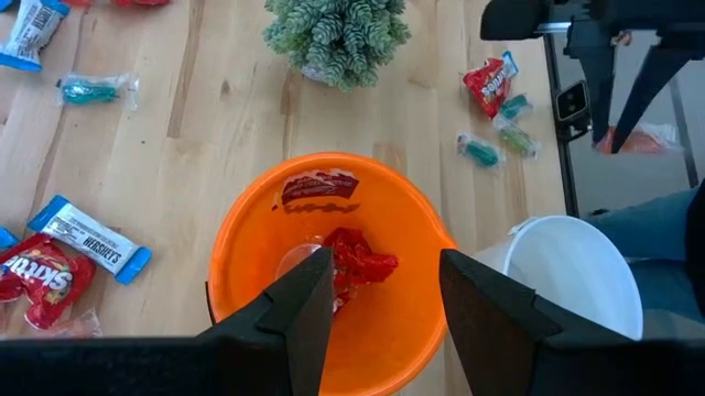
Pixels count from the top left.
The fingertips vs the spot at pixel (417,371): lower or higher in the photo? In the photo, the fingertips appear higher than the spot at pixel (417,371).
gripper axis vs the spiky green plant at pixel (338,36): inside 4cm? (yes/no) no
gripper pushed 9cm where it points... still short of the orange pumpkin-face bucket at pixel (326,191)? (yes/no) yes
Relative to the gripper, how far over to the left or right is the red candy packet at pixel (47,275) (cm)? 25.3cm to the left, more or less.
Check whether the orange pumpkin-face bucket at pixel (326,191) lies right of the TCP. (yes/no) no
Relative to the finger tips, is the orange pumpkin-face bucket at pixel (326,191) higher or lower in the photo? The orange pumpkin-face bucket at pixel (326,191) is higher in the photo.
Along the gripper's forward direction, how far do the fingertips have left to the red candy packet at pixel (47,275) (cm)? About 14.4cm along the axis.
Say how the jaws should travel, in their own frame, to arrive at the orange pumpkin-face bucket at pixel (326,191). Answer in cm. Shift 3.5cm to the left, 3.8cm down and 18.3cm forward.
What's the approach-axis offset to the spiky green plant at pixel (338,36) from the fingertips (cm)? That'd be 25.6cm.
